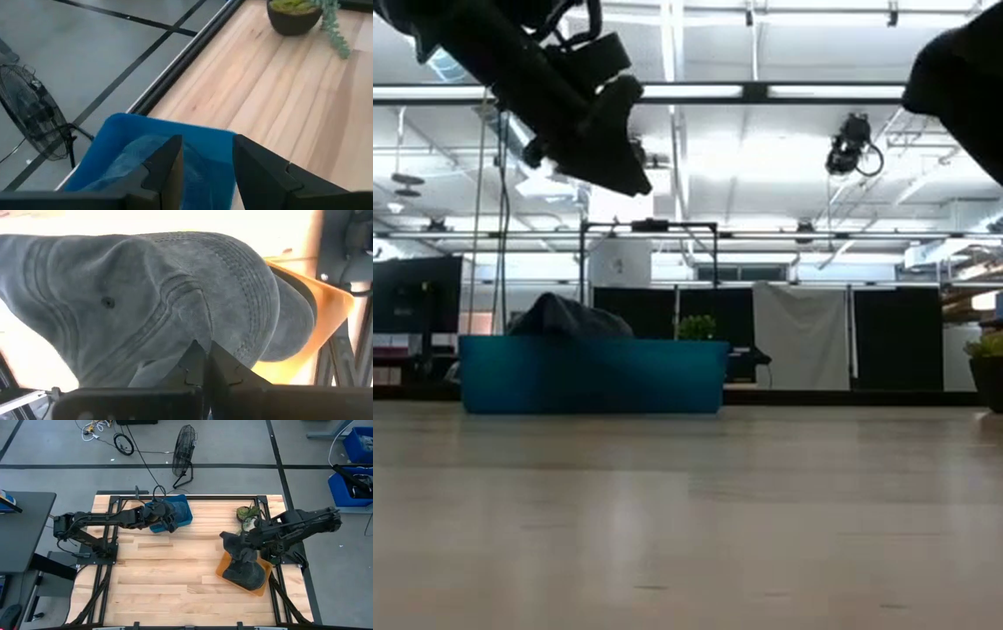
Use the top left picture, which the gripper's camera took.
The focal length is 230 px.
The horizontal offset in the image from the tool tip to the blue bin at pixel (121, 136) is 10.8 cm left.
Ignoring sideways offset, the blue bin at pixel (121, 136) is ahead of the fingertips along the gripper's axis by 20.8 cm.
